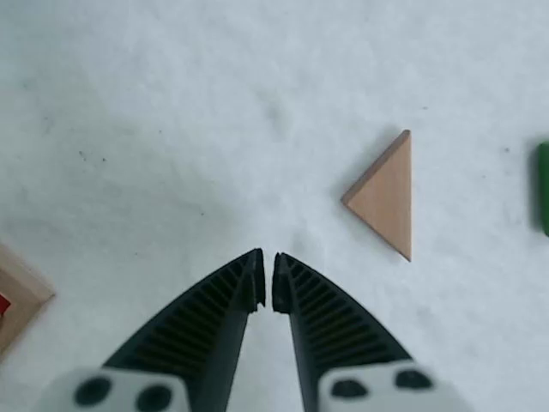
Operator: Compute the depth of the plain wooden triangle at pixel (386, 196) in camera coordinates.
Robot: 13.9 centimeters
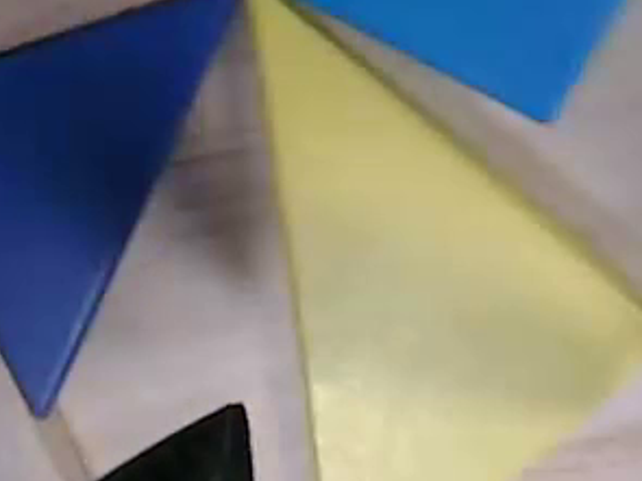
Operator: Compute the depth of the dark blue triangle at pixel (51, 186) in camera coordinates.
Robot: 13.4 centimeters
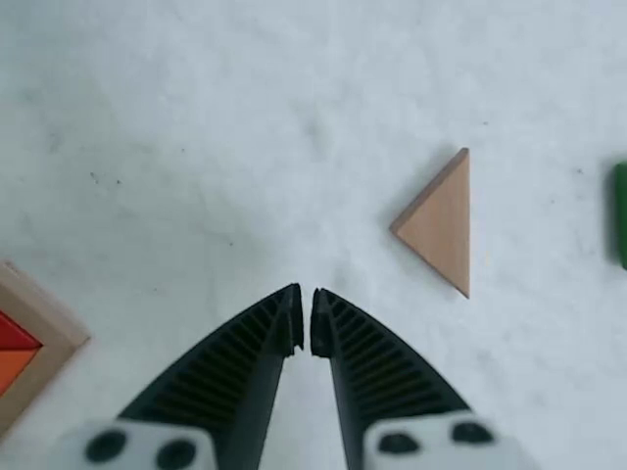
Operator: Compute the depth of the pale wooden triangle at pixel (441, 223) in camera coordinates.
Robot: 13.9 centimeters
